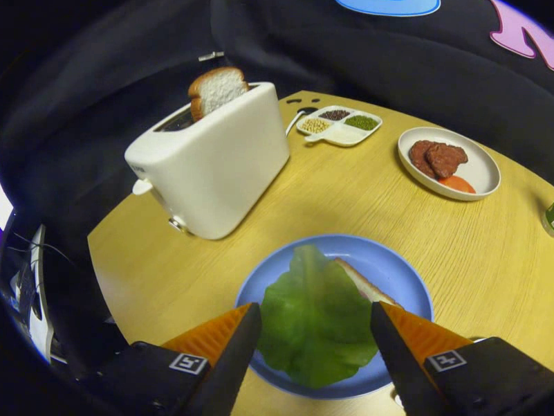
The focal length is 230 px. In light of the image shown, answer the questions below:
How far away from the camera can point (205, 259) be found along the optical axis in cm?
30.6

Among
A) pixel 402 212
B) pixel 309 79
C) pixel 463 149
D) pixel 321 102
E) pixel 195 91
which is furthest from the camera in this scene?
pixel 309 79

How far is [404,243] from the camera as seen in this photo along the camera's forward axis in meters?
0.253

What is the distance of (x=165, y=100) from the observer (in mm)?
696

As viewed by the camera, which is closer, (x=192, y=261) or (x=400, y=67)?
(x=192, y=261)

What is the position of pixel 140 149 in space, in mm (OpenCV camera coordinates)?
(-165, -79, 224)

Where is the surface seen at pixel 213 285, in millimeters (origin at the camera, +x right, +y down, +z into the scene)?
(-88, 114, 275)

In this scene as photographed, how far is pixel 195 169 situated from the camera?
0.230m

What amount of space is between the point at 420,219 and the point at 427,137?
0.235m

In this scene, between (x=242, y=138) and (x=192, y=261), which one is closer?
(x=242, y=138)

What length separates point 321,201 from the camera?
334mm

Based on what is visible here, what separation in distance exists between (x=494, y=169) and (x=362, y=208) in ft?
0.943

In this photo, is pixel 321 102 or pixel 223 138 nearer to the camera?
pixel 223 138

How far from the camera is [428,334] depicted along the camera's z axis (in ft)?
0.254

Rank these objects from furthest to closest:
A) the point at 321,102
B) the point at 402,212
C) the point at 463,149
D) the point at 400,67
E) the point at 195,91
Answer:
the point at 321,102 → the point at 400,67 → the point at 463,149 → the point at 402,212 → the point at 195,91

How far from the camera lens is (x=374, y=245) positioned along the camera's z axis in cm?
22.7

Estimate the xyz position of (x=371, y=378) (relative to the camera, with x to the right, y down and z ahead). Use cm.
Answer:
(8.3, 19.3, 14.6)

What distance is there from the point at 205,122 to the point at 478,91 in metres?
0.572

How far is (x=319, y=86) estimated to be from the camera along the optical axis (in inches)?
25.92

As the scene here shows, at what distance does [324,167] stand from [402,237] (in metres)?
0.196

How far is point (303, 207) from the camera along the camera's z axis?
1.089ft

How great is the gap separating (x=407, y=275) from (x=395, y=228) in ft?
0.291

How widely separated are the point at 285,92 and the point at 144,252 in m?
0.779
